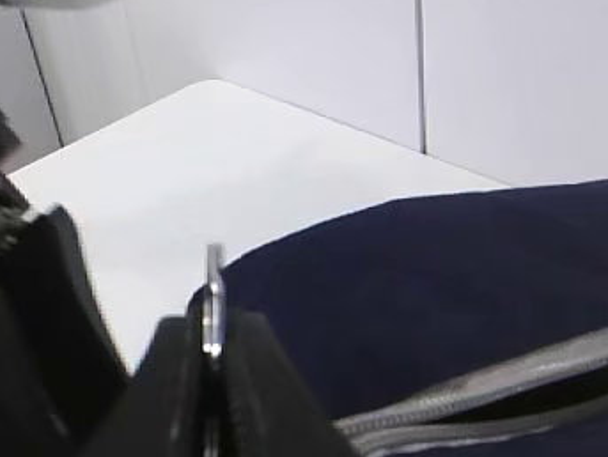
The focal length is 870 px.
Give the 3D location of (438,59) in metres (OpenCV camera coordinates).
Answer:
(0.100, -0.127, 0.659)

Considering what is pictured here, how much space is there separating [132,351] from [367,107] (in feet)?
1.01

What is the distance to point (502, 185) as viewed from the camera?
2.200 ft

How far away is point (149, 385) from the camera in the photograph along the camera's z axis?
0.309ft

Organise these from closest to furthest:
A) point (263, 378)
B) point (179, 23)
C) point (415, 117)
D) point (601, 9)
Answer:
point (263, 378) → point (601, 9) → point (415, 117) → point (179, 23)

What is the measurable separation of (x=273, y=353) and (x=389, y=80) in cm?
62.3

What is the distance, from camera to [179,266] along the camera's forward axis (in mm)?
622

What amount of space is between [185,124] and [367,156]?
18.9 cm

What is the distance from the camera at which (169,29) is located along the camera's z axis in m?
0.91

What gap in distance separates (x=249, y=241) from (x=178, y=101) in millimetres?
262

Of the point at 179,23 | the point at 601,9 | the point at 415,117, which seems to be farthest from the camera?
the point at 179,23

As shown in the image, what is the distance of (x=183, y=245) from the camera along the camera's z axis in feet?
2.11

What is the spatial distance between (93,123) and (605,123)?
2.511 ft

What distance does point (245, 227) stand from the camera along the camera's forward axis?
0.66 meters

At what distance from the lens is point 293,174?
0.71 m

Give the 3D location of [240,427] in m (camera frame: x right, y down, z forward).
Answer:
(-0.007, 0.020, 0.089)

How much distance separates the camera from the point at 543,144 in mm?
627

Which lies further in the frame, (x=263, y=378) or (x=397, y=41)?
(x=397, y=41)

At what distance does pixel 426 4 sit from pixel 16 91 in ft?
2.45

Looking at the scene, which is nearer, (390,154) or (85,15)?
(390,154)

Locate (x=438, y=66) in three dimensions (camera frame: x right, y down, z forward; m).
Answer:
(0.101, -0.122, 0.662)

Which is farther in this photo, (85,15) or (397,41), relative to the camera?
(85,15)

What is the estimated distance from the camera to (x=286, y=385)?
3.78 inches
